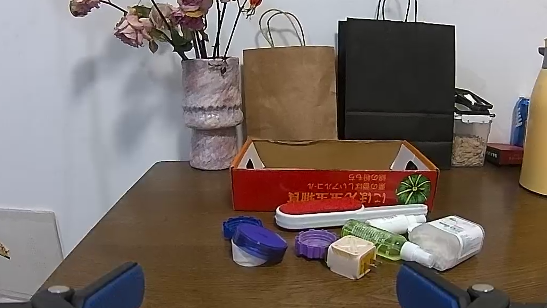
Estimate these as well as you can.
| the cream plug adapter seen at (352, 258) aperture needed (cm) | 5.6 |
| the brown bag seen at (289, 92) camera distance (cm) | 86.5 |
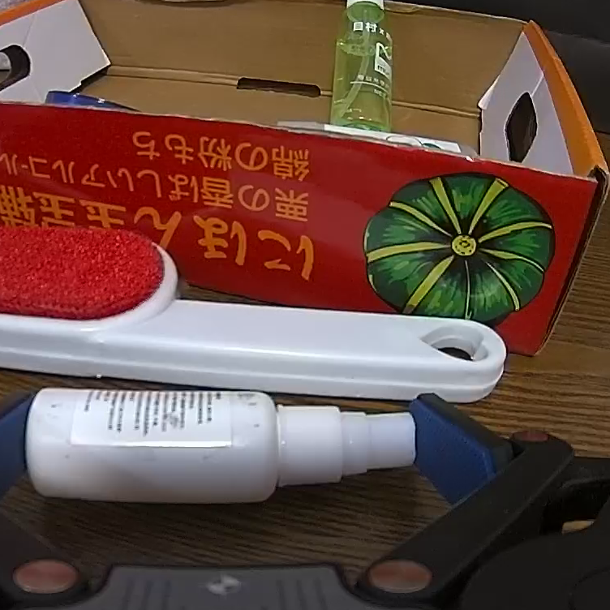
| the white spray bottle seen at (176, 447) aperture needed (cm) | 2.5 |
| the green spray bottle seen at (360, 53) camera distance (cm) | 30.8 |
